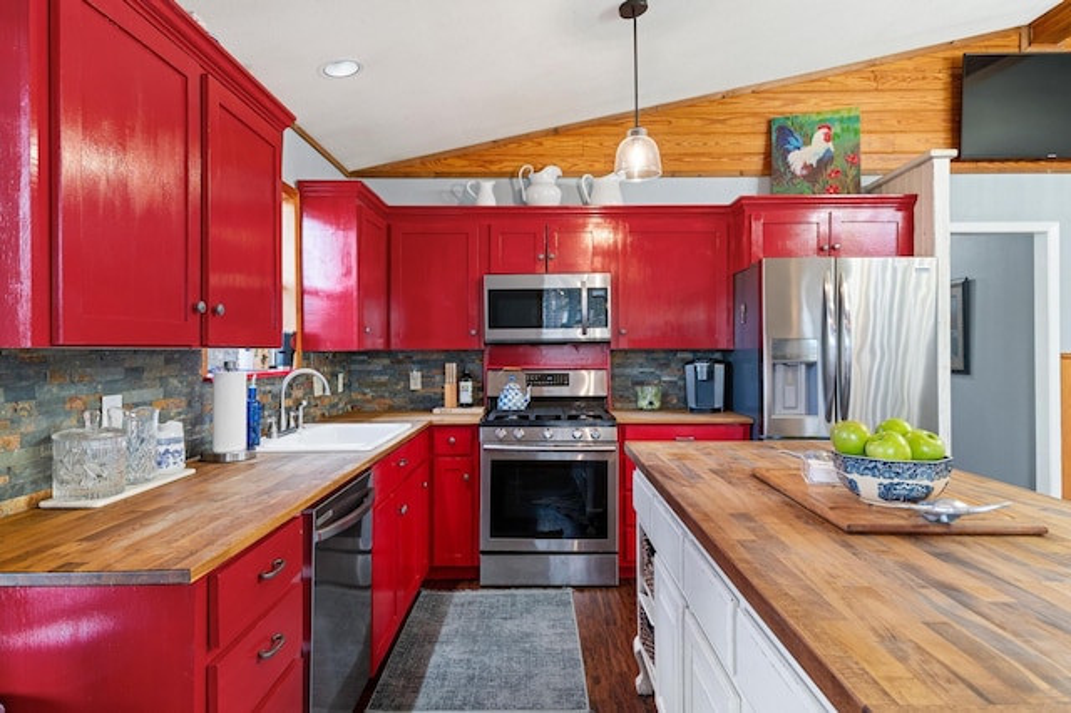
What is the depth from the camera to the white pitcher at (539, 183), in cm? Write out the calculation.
Edges: (517, 190), (561, 190)
Physical size across the view ~ 27.2 cm
Apparent size = 561 - 517 = 44 px
Focal length ~ 610 px
Depth = focal length * physical size / apparent size = 610 * 27.2 / 44 = 377.1 cm
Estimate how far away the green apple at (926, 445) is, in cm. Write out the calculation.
Edges: (908, 445), (944, 445)
Physical size across the view ~ 7.6 cm
Apparent size = 944 - 908 = 36 px
Depth = focal length * physical size / apparent size = 610 * 7.6 / 36 = 128.8 cm
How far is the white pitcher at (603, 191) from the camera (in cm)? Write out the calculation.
Edges: (578, 189), (622, 189)
Physical size across the view ~ 27.3 cm
Apparent size = 622 - 578 = 44 px
Depth = focal length * physical size / apparent size = 610 * 27.3 / 44 = 378.5 cm
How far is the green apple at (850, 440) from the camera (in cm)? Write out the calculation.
Edges: (830, 436), (870, 436)
Physical size across the view ~ 8.8 cm
Apparent size = 870 - 830 = 40 px
Depth = focal length * physical size / apparent size = 610 * 8.8 / 40 = 134.2 cm
